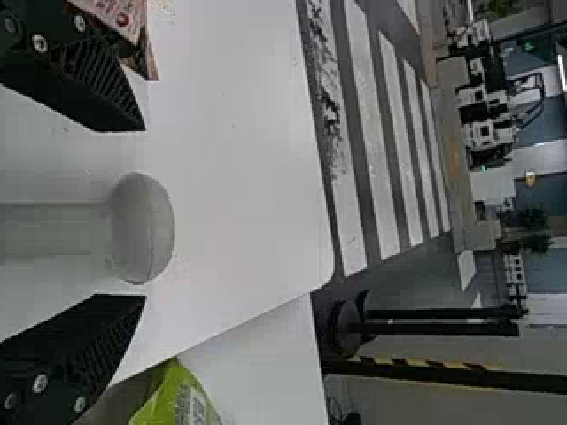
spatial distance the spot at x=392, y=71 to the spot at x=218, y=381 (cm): 434.7
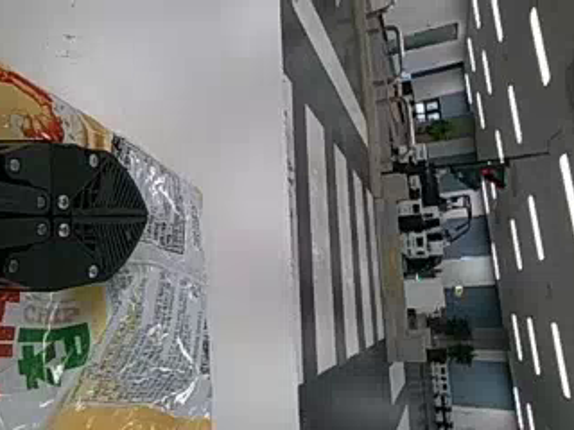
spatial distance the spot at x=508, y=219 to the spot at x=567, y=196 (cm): 506.6
